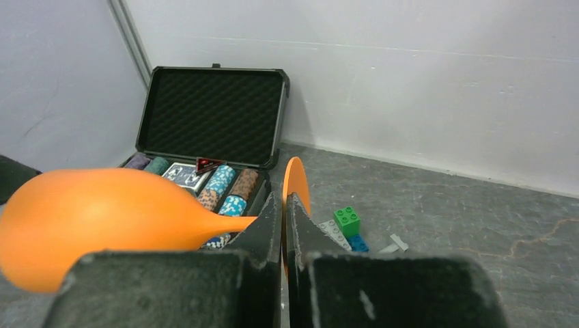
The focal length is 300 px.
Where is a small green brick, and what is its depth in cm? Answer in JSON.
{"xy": [346, 218], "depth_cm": 47.4}
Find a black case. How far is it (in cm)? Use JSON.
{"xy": [212, 119], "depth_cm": 64.9}
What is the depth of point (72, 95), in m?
0.665
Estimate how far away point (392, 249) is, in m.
0.461
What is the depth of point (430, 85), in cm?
54.5
